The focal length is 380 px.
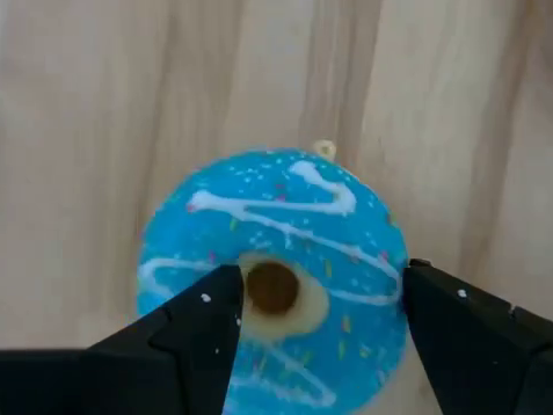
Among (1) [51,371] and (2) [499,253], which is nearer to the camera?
(1) [51,371]

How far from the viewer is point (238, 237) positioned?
0.102m

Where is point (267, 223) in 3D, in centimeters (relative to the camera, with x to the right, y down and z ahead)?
(-0.2, 0.4, 10.0)

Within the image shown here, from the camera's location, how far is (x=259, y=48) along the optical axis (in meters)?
0.127

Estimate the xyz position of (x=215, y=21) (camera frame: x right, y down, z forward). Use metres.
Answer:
(-0.021, -0.064, 0.129)

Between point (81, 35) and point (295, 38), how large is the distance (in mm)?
78

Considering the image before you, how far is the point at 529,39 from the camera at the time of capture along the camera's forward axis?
0.113 metres

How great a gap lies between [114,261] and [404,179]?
106 mm

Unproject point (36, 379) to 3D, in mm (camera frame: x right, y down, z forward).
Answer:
(-22, 16, 35)

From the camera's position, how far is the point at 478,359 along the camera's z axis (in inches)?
2.64

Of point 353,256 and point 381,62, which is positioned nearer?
point 353,256

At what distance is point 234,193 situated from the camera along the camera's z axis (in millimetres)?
101

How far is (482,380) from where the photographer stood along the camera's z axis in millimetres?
66

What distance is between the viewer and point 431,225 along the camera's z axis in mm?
119

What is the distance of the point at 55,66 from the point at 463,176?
0.489ft

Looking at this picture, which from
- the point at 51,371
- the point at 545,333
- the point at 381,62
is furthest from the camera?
the point at 381,62

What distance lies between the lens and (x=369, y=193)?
0.329 ft

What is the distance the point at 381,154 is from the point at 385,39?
37mm

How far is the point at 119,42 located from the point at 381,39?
92mm

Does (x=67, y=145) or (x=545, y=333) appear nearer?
(x=545, y=333)

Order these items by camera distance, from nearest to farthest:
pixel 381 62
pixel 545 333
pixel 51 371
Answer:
pixel 51 371
pixel 545 333
pixel 381 62

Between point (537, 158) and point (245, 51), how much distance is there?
0.100 meters

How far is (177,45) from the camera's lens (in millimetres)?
132
